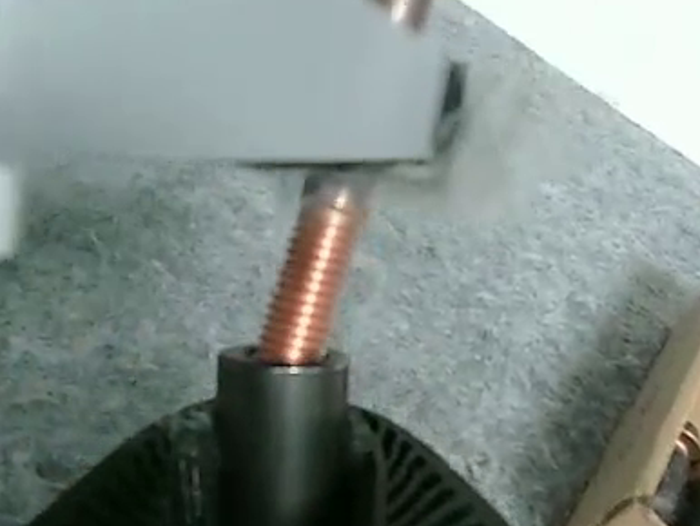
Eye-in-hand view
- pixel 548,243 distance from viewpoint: 13.8 inches
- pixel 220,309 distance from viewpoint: 10.2 inches
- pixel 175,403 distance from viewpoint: 9.0 inches
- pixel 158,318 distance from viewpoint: 9.7 inches
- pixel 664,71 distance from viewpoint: 17.6 inches
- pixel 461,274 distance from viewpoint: 12.4 inches
